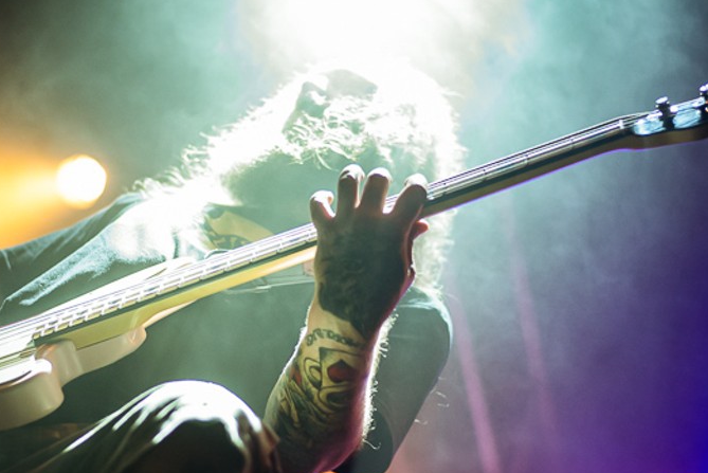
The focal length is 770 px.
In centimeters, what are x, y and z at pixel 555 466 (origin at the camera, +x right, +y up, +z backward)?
(117, -135, -453)

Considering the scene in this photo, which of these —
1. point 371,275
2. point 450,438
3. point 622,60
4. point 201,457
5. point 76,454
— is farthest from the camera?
point 450,438

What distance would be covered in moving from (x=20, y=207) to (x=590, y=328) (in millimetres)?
3340

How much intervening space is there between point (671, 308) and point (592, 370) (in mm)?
550

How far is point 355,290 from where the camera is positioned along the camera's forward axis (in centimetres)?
146

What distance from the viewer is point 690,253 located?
4024 mm

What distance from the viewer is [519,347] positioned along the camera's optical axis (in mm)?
4407

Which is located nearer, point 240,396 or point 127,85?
point 240,396

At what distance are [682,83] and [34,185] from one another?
139 inches

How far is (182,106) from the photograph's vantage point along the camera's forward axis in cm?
435

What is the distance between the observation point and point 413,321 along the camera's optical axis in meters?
2.11

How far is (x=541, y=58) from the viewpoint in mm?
3982

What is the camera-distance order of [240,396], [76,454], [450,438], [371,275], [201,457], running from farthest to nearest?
[450,438] → [240,396] → [371,275] → [76,454] → [201,457]

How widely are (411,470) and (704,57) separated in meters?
2.77

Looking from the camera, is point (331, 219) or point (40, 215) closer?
point (331, 219)

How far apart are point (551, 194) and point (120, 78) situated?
2.47 metres

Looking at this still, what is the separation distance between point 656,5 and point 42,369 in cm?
333

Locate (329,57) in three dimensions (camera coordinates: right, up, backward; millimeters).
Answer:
(-140, 991, -4308)

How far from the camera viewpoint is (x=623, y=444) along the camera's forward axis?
4444mm

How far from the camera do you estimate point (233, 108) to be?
4329mm

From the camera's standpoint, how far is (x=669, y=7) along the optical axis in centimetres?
374

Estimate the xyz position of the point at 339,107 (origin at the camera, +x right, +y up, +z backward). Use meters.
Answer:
(-0.06, 0.49, -2.95)

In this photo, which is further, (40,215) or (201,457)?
(40,215)
